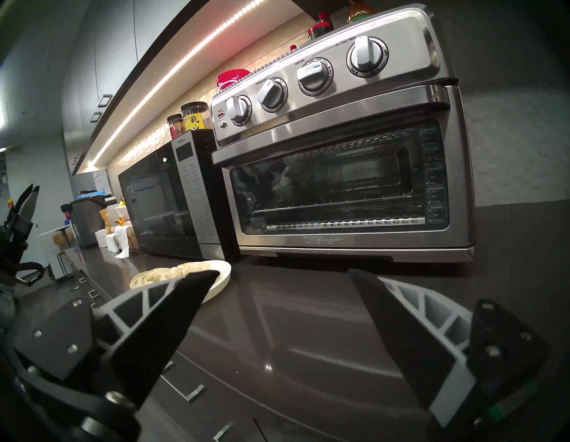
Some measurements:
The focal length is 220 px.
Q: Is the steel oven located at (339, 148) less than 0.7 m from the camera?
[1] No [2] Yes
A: 2
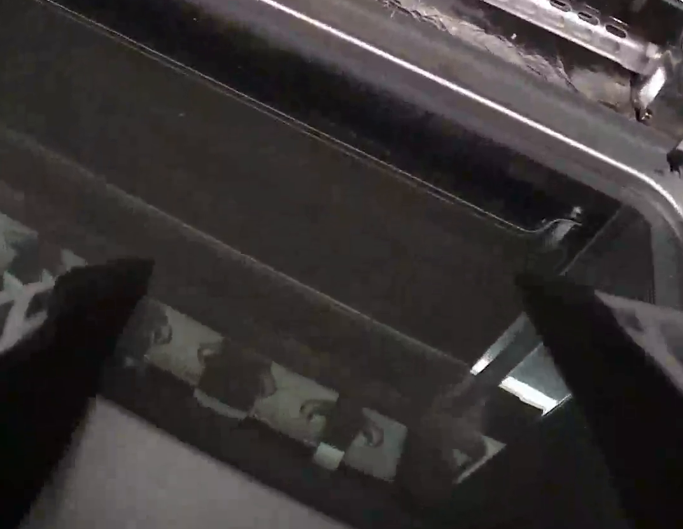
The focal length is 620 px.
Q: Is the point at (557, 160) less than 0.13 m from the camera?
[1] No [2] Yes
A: 1
